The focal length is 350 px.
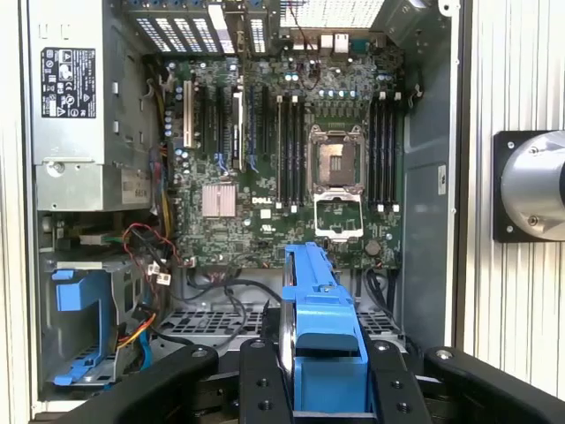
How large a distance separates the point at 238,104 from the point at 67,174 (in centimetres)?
19.4

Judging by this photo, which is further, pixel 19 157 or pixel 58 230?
pixel 58 230

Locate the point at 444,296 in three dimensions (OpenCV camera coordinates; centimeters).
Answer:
(16.2, 7.9, 34.6)

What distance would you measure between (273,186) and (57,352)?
0.314 m

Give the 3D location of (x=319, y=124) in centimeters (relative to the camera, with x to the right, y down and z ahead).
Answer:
(5.1, -12.7, 47.8)

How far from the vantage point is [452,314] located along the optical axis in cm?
33.8

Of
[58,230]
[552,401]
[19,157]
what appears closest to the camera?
[552,401]

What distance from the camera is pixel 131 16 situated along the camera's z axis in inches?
14.51

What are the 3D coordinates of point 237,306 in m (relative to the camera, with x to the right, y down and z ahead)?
(-0.064, 0.129, 0.500)

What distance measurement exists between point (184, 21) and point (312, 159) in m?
0.224

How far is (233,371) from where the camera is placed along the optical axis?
0.354 ft

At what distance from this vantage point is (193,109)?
18.49 inches

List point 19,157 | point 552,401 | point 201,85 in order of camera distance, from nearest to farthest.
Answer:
1. point 552,401
2. point 19,157
3. point 201,85

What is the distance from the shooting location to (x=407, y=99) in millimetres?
473

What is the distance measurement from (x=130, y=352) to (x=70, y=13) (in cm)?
34.0

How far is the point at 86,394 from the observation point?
34.1cm

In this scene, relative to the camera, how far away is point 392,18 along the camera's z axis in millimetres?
388

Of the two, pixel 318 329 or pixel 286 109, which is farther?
pixel 286 109

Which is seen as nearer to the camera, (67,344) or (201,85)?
(67,344)

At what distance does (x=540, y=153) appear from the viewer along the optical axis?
1.516 ft

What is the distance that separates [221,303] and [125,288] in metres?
0.159

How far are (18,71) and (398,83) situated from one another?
43.5 cm

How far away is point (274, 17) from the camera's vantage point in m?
0.383
